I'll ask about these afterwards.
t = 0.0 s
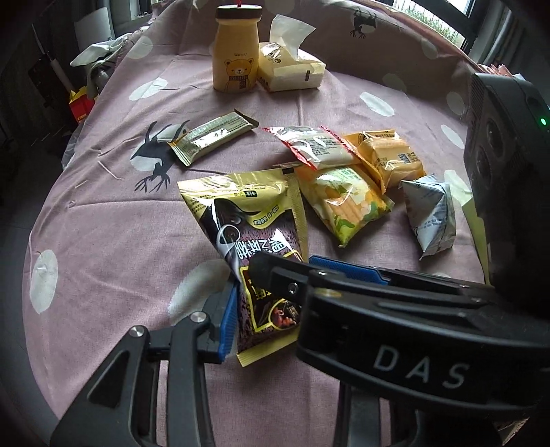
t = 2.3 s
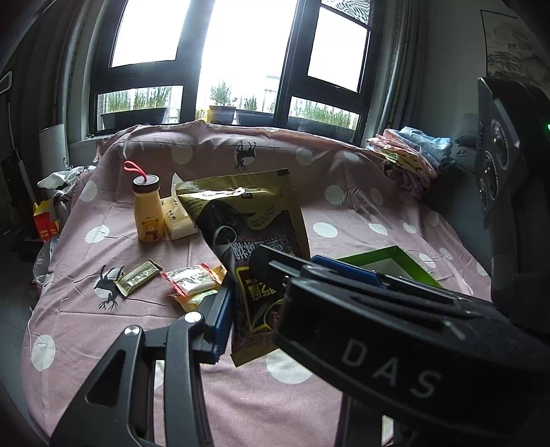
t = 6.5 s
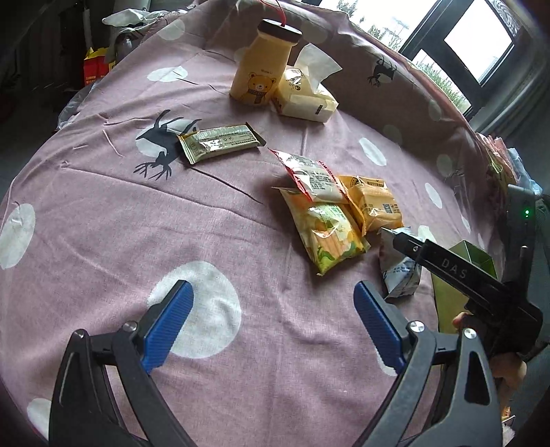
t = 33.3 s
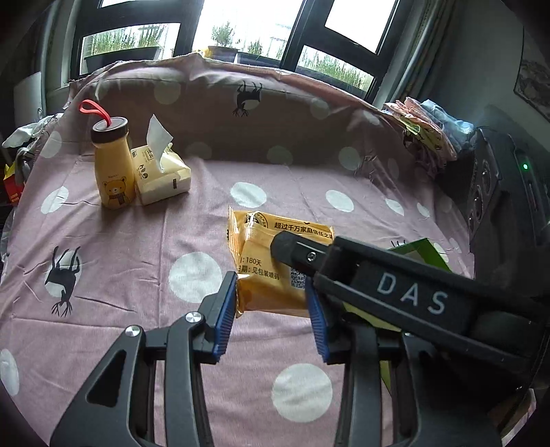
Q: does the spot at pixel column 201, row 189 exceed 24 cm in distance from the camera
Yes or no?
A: Yes.
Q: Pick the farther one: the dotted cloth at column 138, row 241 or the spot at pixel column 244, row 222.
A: Looks like the dotted cloth at column 138, row 241.
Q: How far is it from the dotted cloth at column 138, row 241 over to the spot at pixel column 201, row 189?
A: It's about 14.4 cm.
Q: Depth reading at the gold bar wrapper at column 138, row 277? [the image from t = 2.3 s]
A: 30.6 cm or so.
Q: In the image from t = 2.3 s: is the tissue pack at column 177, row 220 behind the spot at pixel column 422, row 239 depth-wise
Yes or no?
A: No.
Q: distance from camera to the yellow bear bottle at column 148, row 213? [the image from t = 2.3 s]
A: Somewhere near 37.6 cm.
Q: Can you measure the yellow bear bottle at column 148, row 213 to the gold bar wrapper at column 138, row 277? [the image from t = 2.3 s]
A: I get 13.7 cm.
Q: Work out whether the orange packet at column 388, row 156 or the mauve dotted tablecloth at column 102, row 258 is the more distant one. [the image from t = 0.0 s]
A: Looks like the orange packet.
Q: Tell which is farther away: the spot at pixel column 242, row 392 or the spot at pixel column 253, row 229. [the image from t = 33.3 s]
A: The spot at pixel column 242, row 392 is deeper.
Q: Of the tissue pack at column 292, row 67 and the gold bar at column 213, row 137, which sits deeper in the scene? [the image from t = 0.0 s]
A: The tissue pack is deeper.
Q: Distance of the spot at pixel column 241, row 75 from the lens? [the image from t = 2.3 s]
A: The depth is 106.4 cm.
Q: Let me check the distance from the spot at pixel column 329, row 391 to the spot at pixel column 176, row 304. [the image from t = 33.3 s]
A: They're about 19.9 cm apart.
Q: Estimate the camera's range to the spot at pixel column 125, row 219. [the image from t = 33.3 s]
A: 26.3 cm, roughly.
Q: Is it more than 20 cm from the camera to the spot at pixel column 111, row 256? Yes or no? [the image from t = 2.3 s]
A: Yes.
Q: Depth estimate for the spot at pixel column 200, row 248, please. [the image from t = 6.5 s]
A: Approximately 15.4 cm.
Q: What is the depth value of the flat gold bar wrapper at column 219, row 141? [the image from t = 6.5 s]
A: The depth is 20.5 cm.
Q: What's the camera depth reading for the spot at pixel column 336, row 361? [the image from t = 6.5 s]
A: Maybe 14.4 cm.
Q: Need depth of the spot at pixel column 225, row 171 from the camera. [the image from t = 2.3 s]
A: Somewhere near 61.1 cm.
